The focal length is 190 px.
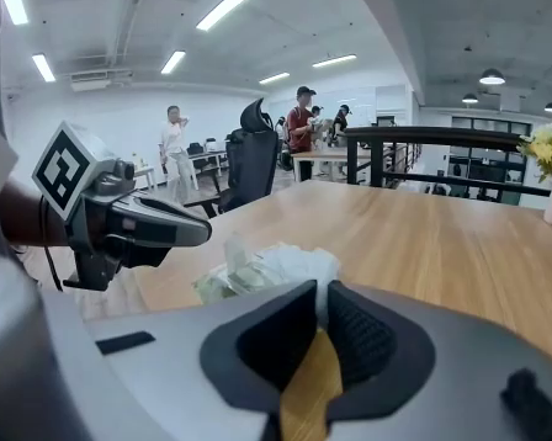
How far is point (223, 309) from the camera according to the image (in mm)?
80

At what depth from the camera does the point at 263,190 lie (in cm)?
92.1

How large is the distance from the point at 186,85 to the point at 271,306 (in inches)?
258.98

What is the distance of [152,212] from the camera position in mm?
179

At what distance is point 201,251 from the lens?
44.8cm

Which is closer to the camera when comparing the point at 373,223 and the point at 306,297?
the point at 306,297

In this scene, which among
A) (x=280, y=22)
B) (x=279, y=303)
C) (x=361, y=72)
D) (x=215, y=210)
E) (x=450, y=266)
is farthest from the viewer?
(x=361, y=72)

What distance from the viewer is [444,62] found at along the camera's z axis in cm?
227.8

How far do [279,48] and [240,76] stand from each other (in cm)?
194.1

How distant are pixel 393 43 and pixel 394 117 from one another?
11.281 feet

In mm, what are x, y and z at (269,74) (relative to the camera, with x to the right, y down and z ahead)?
(-473, -4869, 5251)

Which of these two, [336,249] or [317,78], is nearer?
[336,249]

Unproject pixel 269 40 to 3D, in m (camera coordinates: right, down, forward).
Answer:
(-0.445, -4.423, 3.453)

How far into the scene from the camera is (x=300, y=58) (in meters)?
4.235

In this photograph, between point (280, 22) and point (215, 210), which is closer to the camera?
point (215, 210)

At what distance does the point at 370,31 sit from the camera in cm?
256.4

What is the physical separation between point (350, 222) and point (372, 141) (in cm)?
57.7

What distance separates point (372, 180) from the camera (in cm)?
88.5

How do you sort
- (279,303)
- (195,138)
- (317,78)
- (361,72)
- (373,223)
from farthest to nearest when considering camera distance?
(195,138) > (317,78) > (361,72) > (373,223) > (279,303)

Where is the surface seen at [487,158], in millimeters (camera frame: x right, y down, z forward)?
(7084, -1908, 3527)

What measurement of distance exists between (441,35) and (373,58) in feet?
7.049

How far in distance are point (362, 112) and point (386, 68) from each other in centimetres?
147.3

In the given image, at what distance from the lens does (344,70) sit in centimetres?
410.6
